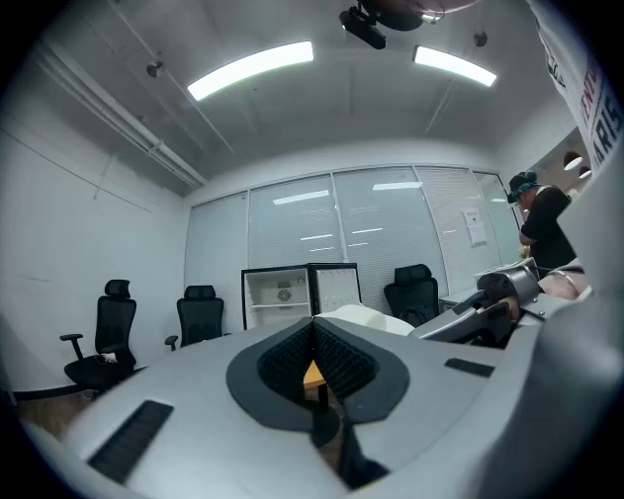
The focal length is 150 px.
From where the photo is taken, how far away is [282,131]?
1.91 m

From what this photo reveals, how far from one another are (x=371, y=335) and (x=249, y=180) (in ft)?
7.07

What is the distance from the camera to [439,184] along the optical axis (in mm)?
1437

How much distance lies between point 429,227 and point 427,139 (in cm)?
148.8

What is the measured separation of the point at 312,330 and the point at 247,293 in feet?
2.65

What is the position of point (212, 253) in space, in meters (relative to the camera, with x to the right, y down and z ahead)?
(-1.237, 0.054, 1.648)

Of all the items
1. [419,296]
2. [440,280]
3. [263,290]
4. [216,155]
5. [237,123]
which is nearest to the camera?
[263,290]

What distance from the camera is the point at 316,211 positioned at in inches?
61.76

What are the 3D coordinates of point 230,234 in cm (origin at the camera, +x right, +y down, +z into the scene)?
(-97.6, -17.6, 166.1)

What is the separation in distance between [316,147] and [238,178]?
115.1cm

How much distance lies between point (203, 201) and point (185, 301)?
56.23 inches

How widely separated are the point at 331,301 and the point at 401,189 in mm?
1524

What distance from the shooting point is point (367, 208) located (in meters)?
1.49

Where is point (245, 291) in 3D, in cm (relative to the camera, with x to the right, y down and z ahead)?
(-37.0, 23.9, 77.9)

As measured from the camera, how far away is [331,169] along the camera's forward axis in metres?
1.65

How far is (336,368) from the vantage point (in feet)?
0.25

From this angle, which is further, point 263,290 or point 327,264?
point 263,290

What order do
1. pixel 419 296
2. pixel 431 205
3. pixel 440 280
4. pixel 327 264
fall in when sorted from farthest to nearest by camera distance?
pixel 431 205
pixel 440 280
pixel 419 296
pixel 327 264

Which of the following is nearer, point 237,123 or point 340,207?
point 340,207

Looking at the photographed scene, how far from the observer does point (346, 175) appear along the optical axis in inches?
63.52

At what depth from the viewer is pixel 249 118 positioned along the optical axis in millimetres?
1612

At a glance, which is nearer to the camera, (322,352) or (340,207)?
(322,352)

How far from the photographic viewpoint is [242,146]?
1.97 metres
